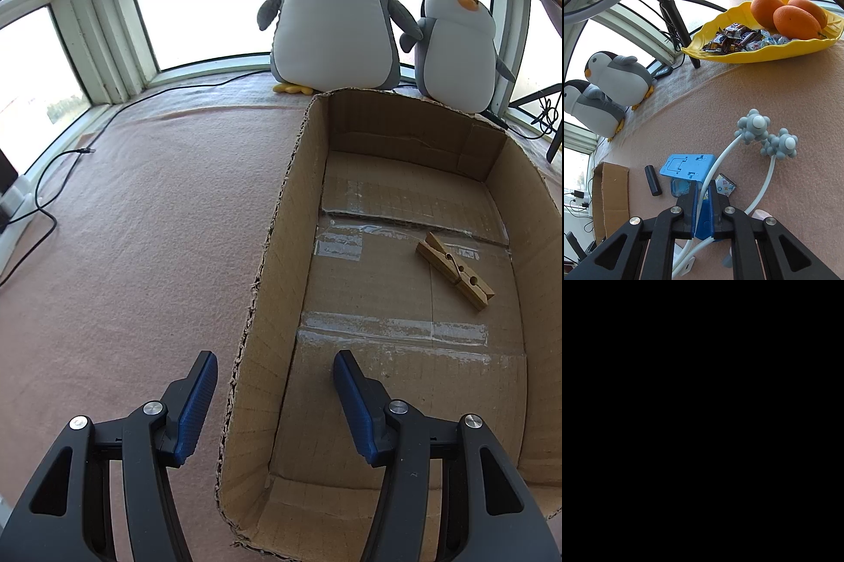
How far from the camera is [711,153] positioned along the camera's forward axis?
0.161 meters

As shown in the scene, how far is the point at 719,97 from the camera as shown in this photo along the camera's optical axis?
0.595ft

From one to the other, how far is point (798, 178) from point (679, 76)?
28.1cm

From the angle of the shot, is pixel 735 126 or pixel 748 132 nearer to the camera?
pixel 748 132

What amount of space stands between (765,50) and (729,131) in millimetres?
103

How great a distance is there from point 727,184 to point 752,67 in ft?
0.532

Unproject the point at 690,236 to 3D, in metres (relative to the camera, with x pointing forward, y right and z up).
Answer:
(0.061, -0.008, -0.054)

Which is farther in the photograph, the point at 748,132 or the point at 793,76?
the point at 793,76

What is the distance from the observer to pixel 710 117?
17.9cm

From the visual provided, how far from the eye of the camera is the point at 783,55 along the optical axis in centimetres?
10.4

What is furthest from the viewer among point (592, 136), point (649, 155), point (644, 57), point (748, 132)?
point (592, 136)

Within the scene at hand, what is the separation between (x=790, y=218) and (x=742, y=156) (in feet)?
0.276

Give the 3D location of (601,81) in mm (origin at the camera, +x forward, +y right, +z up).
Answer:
(239, -258, 157)

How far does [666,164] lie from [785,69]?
21.2 centimetres

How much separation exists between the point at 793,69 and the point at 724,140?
5.39 inches

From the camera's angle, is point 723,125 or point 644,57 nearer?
point 723,125

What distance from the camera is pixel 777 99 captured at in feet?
0.436

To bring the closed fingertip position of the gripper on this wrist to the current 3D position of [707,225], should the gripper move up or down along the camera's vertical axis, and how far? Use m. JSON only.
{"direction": "down", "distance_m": 0.039}

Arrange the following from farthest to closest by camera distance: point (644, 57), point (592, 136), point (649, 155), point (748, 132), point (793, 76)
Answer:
1. point (592, 136)
2. point (644, 57)
3. point (649, 155)
4. point (793, 76)
5. point (748, 132)

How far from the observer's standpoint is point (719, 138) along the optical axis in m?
0.161

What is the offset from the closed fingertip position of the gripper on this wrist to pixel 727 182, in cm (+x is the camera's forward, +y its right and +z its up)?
(0.1, 2.4, 0.4)

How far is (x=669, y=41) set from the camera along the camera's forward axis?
0.927 feet

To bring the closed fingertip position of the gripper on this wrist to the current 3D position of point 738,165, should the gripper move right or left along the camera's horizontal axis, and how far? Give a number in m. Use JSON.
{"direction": "right", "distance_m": 0.037}

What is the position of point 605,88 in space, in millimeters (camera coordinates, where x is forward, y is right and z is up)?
(265, -261, 144)

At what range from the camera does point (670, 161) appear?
0.602 ft

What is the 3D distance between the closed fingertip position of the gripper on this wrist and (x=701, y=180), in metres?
0.007

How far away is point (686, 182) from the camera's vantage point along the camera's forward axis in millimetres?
151
